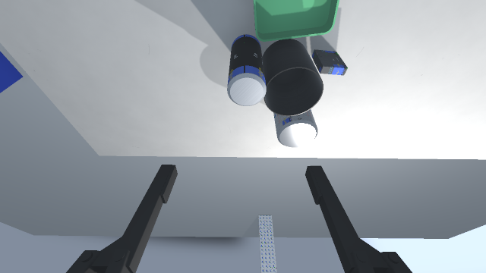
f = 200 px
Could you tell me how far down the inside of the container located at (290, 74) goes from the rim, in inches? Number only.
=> 3.7
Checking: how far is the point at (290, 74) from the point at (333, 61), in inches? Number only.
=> 3.2
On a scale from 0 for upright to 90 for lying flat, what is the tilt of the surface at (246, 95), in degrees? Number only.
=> 90
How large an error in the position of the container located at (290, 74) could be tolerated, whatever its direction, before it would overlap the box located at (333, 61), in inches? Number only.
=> 0.2
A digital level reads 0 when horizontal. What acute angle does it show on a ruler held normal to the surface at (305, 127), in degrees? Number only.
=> 89
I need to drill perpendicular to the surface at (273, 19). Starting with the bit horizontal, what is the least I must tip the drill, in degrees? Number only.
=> 90
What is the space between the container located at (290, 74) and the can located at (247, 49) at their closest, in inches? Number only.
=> 0.2
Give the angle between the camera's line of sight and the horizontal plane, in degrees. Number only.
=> 42
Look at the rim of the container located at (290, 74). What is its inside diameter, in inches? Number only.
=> 3.4
